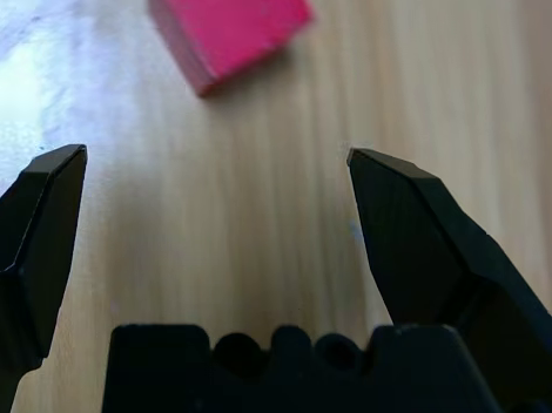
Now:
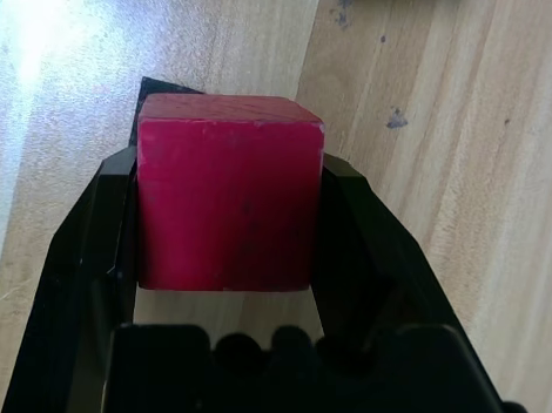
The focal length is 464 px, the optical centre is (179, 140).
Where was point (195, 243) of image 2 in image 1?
out of view
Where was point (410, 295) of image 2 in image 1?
on the gripper
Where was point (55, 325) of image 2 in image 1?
on the gripper
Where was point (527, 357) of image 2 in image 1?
out of view
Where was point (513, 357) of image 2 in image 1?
out of view
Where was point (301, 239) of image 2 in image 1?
out of view
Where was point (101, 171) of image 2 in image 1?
on the gripper
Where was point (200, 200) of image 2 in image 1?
out of view
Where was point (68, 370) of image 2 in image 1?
on the gripper
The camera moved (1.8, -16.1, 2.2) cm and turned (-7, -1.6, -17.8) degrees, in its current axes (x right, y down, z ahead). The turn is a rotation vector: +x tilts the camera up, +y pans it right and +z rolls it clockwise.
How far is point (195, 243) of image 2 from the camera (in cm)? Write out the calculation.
Same point in image 1: out of view, so can't triangulate
Depth by eye ≈ 10.9 cm
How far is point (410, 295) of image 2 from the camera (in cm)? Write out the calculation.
Same point in image 1: it moves with the camera, so can't triangulate
Depth by eye ≈ 7.8 cm
